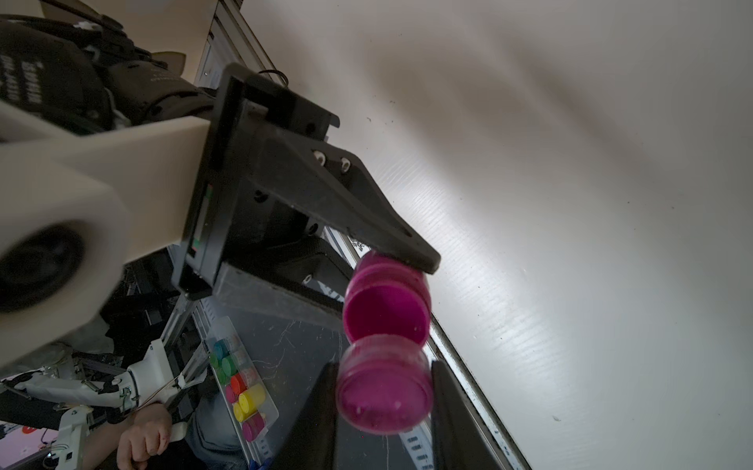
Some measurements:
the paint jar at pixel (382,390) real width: 0.030 meters
